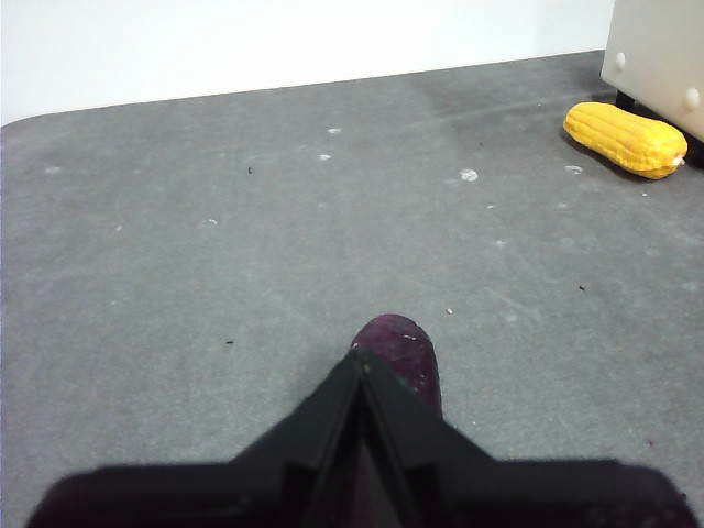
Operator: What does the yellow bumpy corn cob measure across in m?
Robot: Approx. 0.048m.
